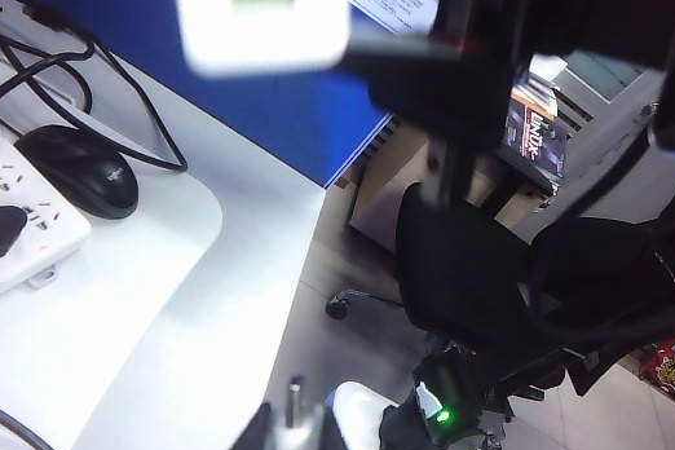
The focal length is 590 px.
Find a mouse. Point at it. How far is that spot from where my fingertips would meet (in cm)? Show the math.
Where the fingertips would meet: pixel (295, 414), depth ≈ 9.5 cm
Mouse: pixel (92, 176), depth ≈ 49.6 cm
Forward = object depth - fingertip depth = 49.6 - 9.5 = 40.1 cm
Right of the fingertips ≈ -21.0 cm
Down from the fingertips ≈ -4.0 cm
Distance = √(forward² + right² + down²) = √(40.1² + (-21.0)² + (-4.0)²) = 45.4 cm
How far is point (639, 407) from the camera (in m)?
2.406
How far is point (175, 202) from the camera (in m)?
0.575
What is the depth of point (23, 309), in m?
0.423
